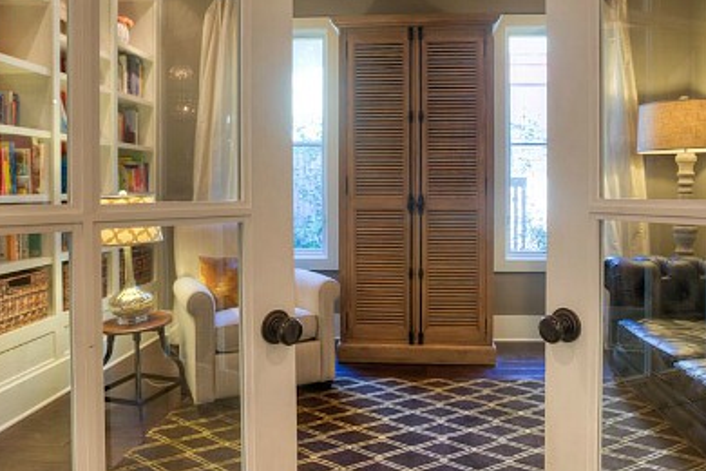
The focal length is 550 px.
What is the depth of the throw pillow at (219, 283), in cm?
98.2
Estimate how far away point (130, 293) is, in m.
0.875
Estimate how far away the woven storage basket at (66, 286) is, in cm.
79.3
